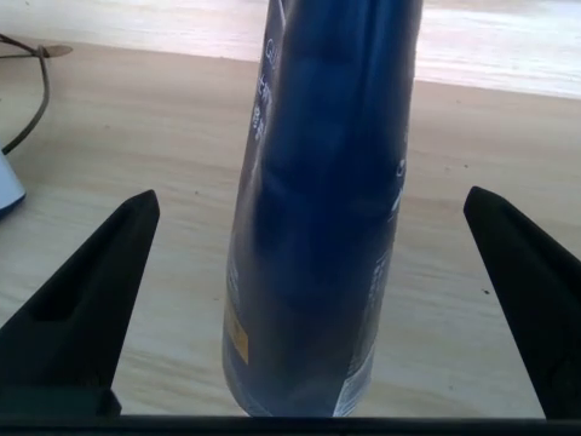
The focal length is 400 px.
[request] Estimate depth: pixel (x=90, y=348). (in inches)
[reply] Roughly 3.1 in
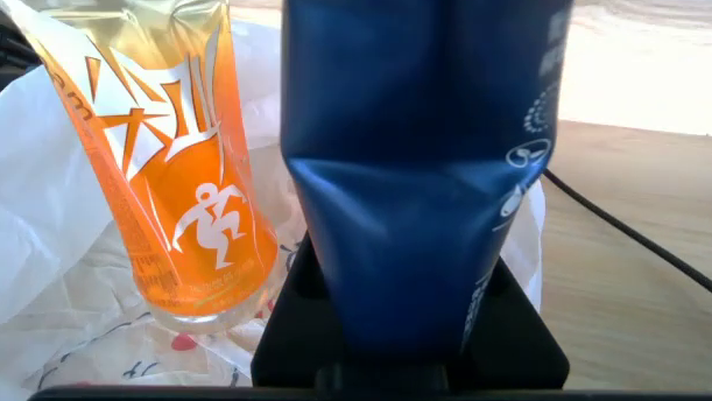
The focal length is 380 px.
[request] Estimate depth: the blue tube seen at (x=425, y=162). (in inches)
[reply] Roughly 1.9 in
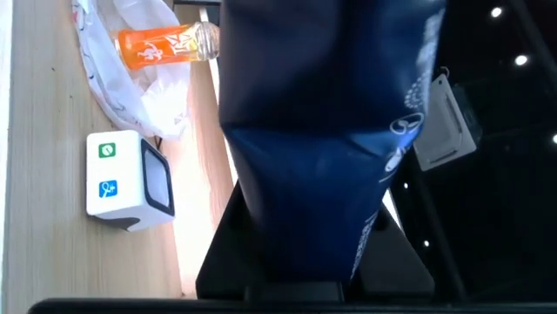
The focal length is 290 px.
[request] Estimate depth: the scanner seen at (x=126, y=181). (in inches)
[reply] Roughly 12.2 in
